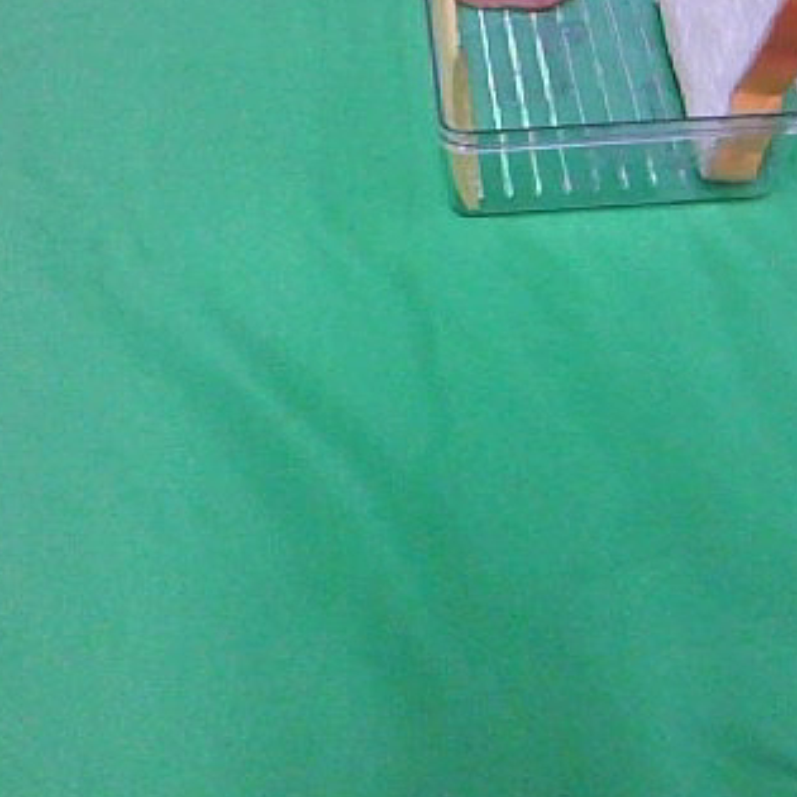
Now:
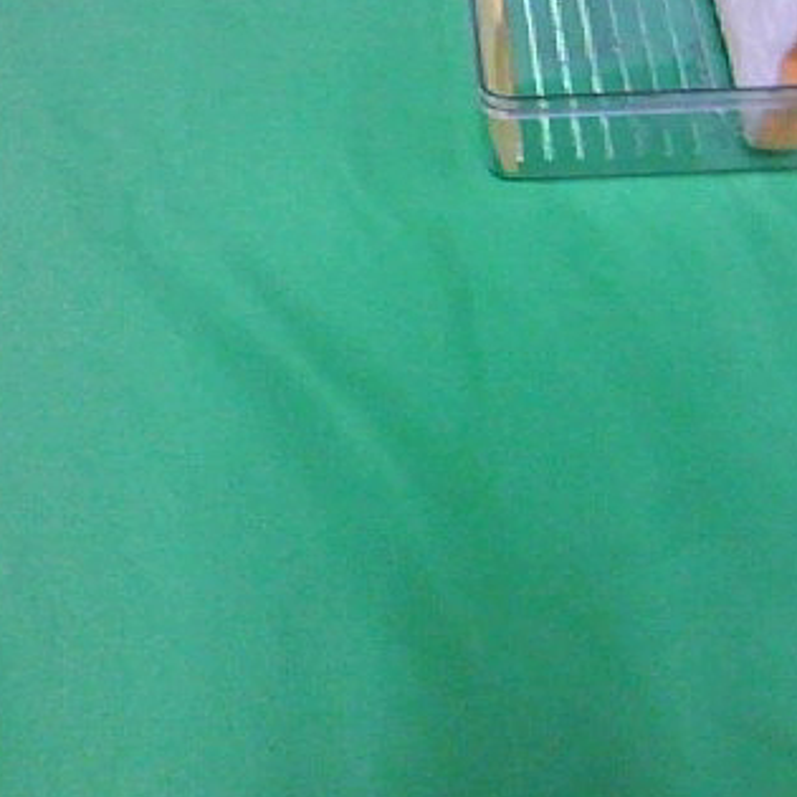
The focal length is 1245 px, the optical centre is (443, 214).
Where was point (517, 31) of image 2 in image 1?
[477, 76]
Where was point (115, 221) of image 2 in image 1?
[84, 264]
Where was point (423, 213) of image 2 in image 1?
[387, 249]
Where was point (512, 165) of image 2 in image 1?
[473, 202]
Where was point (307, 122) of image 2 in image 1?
[273, 165]
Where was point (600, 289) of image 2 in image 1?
[561, 317]
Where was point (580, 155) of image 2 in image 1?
[539, 189]
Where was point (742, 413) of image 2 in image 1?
[702, 432]
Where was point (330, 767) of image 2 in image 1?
[299, 791]
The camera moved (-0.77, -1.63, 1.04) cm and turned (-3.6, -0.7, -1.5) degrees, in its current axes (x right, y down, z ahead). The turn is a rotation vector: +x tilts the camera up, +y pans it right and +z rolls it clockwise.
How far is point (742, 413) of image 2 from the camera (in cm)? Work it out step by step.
Match in image 1: (702, 432)
Lens distortion: small
Without the rotation = (702, 432) rotated by (3.6, 0.7, 1.5) degrees = (711, 359)
Shift in y = 359 - 413 = -54 px
Pixels from centre = 359 - 214 = 145 px
Depth = (focal length * move down - pixels from centre * move ahead) / shift = (1245 * (-1.63) - 145 * 1.04) / (-54) = (-2029.35 - 150.8) / (-54) = -2180.15 / (-54) = 40.4 cm
